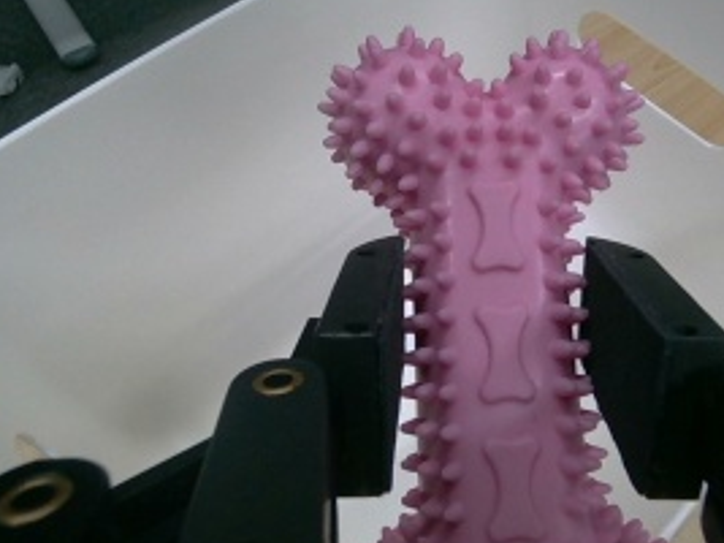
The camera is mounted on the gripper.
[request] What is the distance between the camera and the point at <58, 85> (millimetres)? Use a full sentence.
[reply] In camera coordinates, the point at <58, 85> has a depth of 1203 mm.
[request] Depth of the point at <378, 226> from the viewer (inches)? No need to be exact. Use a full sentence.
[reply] The point at <378, 226> sits 12 in from the camera.
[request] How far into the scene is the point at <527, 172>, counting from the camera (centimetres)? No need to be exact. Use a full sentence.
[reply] The camera sees the point at <527, 172> at a depth of 9 cm.
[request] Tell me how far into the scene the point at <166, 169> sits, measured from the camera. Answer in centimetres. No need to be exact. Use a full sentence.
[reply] Looking through the camera, the point at <166, 169> is about 21 cm away.
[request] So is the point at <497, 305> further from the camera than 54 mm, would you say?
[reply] yep
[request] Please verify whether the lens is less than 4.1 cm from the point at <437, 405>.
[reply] nope
